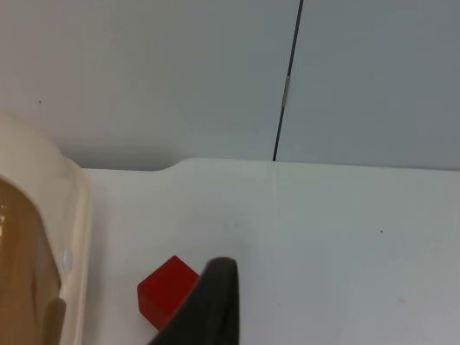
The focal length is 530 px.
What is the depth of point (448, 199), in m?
0.699
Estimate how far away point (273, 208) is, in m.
0.655
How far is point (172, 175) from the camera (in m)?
0.678
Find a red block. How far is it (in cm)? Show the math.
Position in the image: (161, 293)
Endpoints: (143, 314), (185, 265)
Size in the image = √((185 − 143)² + (314 − 265)²) = 65 px
Physical size ≈ 6.4 cm
Depth = focal length × physical size ÷ size in the image = 530 × 6.4 ÷ 65 = 52.2 cm
